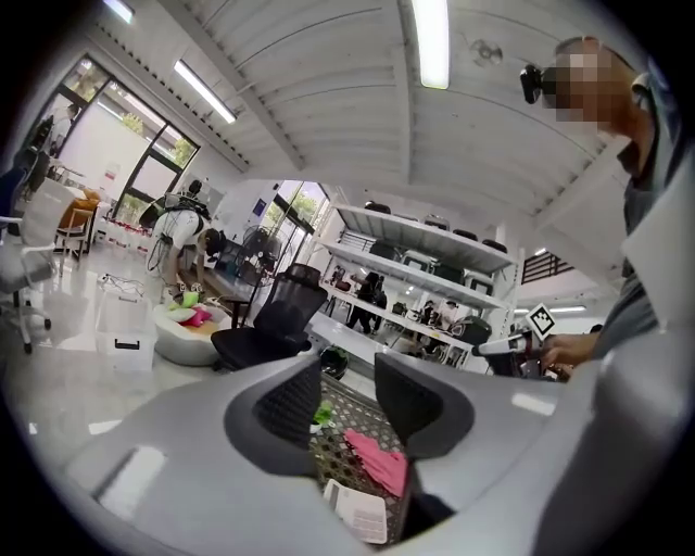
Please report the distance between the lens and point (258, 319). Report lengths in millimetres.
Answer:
1236 mm
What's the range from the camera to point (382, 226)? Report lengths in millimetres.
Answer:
1713 mm
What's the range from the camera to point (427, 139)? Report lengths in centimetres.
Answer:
139.0 cm
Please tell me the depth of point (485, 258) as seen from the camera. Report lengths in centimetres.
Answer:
130.8 cm
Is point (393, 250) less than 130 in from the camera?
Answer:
yes
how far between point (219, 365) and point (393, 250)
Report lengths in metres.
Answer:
1.876 m
